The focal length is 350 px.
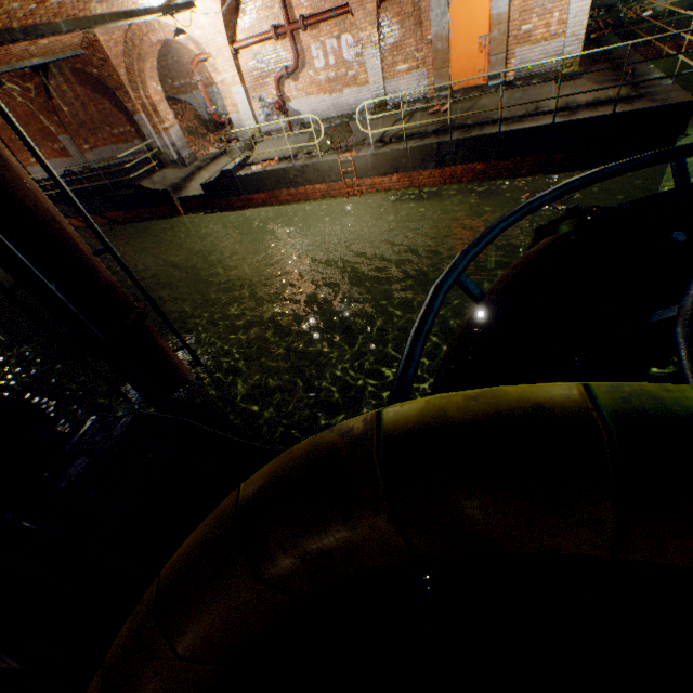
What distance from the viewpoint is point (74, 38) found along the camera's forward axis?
1097cm

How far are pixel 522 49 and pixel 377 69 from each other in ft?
13.4

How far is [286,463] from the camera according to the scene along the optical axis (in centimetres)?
104

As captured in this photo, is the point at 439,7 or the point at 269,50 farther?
the point at 269,50

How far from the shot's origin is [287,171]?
462 inches

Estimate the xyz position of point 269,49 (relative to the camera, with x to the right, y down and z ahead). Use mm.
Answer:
(-2533, -9724, 11336)

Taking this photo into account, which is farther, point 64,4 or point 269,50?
point 269,50

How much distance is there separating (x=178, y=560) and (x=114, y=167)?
20.8 m

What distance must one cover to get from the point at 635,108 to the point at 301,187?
9240 mm

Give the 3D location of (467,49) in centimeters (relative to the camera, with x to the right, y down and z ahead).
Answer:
(344, -846, 986)

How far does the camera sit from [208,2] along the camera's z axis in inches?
395

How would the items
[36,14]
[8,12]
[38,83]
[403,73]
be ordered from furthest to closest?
[38,83] > [403,73] > [36,14] > [8,12]

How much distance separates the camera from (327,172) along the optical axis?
11336 millimetres

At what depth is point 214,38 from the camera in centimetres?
1115

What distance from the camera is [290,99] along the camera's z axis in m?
12.2

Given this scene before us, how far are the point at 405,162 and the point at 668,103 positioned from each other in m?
6.13

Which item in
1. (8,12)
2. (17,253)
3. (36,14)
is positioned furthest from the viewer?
(36,14)

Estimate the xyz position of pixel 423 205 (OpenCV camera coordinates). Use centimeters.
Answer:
(251, -458, 1123)

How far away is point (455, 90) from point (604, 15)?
36.5ft

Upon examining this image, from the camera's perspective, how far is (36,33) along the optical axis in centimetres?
672

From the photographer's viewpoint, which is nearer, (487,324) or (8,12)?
(487,324)

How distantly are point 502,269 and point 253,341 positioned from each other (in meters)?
9.64

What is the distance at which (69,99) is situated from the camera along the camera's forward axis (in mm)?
14758
